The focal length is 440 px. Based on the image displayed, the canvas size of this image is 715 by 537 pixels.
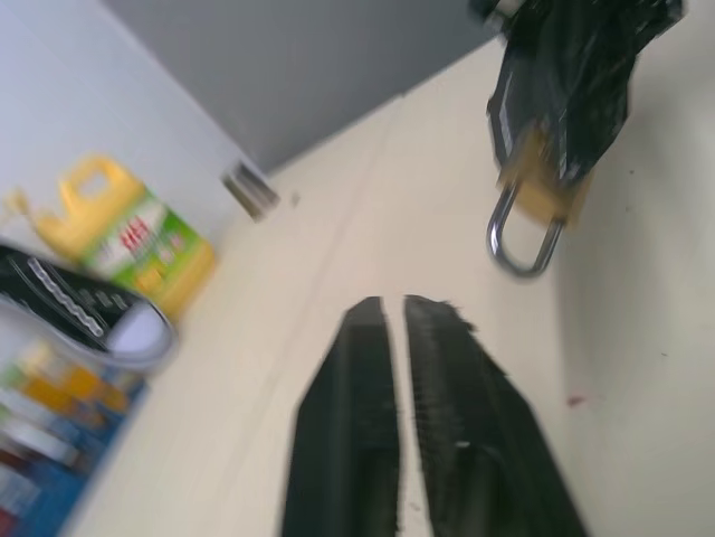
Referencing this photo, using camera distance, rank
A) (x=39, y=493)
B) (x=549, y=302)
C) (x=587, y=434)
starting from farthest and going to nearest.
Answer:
(x=39, y=493) > (x=549, y=302) > (x=587, y=434)

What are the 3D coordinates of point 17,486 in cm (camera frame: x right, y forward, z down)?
(-38.5, 49.1, 24.4)

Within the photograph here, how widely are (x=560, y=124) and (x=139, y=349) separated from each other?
0.594 m

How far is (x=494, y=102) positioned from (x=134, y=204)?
22.32 inches

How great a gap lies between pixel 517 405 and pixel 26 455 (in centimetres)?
63.9

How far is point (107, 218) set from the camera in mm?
571

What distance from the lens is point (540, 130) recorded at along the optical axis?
0.122 metres

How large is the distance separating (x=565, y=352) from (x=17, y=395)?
0.627 m

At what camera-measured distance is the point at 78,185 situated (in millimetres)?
569

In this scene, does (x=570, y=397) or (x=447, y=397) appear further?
(x=570, y=397)

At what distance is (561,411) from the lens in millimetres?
169

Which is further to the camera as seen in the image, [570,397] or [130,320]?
[130,320]

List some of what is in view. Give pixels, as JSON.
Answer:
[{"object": "padlock", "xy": [544, 185]}]

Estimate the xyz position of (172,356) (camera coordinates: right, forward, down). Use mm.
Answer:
(-225, 535, 104)

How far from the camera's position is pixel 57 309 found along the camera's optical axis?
1.753 ft

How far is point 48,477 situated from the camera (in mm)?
511

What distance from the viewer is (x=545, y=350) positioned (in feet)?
0.616

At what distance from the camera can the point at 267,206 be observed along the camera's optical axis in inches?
27.24
